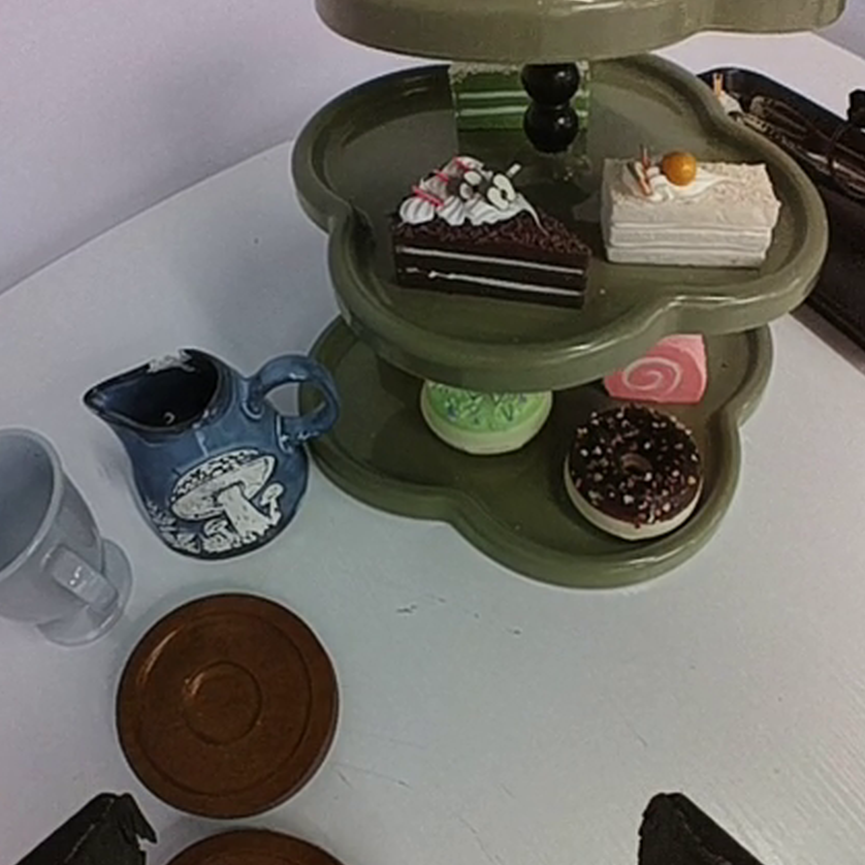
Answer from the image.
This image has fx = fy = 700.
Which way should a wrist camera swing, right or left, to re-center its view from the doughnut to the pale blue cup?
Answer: Left
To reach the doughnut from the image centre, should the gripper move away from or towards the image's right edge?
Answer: Towards
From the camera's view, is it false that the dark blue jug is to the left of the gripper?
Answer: No
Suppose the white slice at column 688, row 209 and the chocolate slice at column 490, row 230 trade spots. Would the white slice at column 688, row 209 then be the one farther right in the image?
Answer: No
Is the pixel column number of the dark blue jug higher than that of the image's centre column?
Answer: No
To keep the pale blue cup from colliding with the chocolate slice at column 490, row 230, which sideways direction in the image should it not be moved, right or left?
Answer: Right
